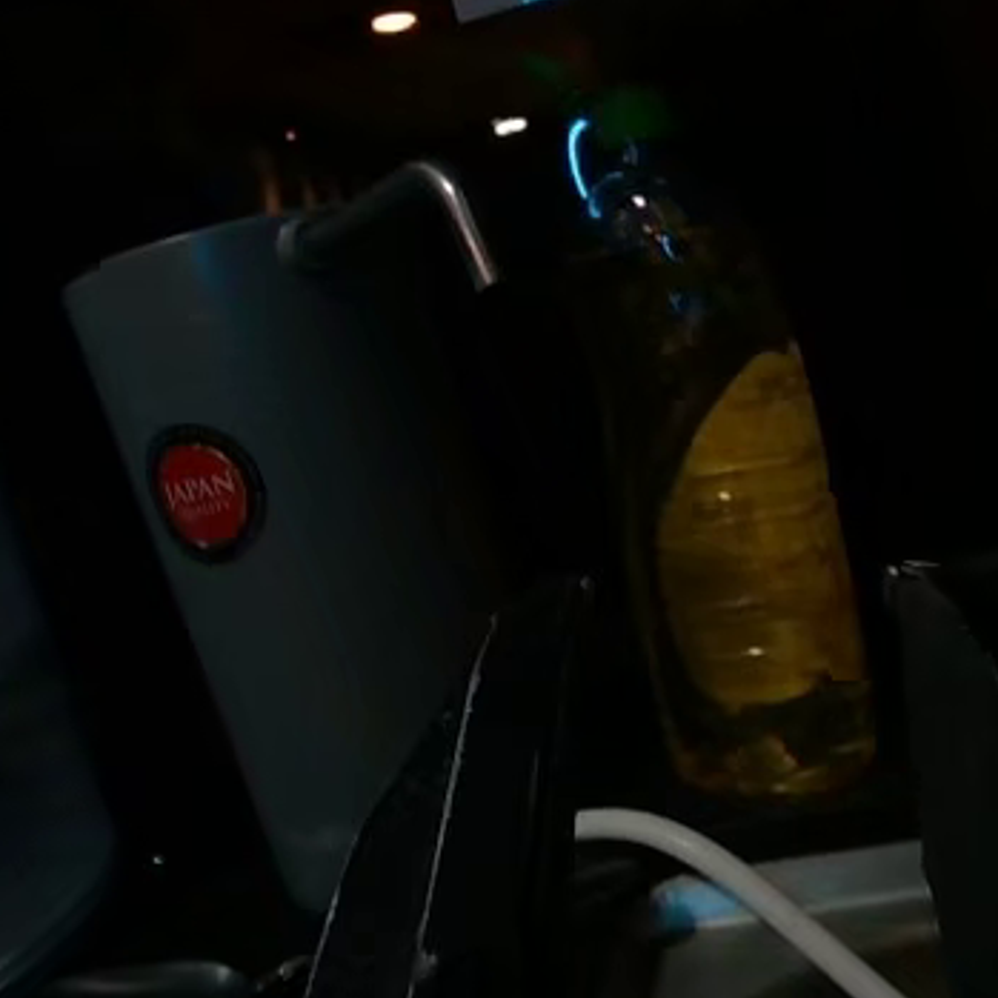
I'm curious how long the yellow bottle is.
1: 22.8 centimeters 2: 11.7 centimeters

1: 22.8 centimeters

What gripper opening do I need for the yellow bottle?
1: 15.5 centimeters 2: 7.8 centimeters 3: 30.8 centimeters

2: 7.8 centimeters

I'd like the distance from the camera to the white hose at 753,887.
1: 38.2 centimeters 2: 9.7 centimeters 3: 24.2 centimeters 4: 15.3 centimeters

1: 38.2 centimeters

